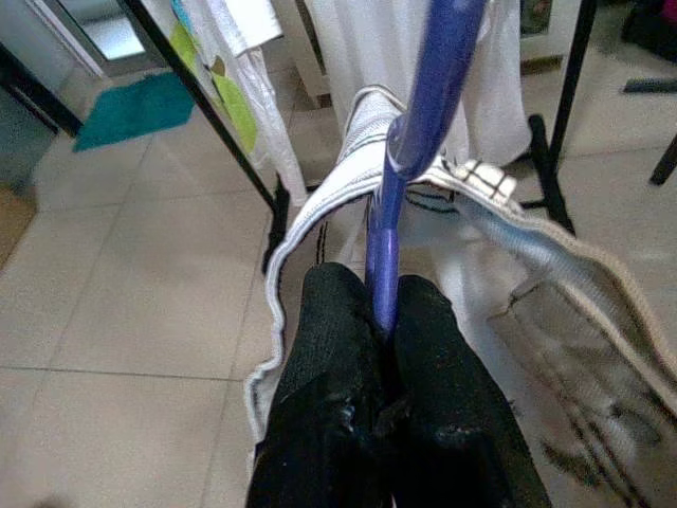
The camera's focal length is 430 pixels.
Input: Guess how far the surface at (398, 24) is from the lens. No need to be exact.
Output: Approx. 58 centimeters.
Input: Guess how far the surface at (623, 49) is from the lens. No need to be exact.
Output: Approx. 101 centimeters.
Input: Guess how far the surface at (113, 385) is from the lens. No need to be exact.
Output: Approx. 95 centimeters.
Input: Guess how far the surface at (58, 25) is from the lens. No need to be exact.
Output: Approx. 149 centimeters.
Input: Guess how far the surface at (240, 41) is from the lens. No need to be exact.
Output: Approx. 52 centimeters.
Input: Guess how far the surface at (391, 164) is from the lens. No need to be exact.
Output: Approx. 7 centimeters.
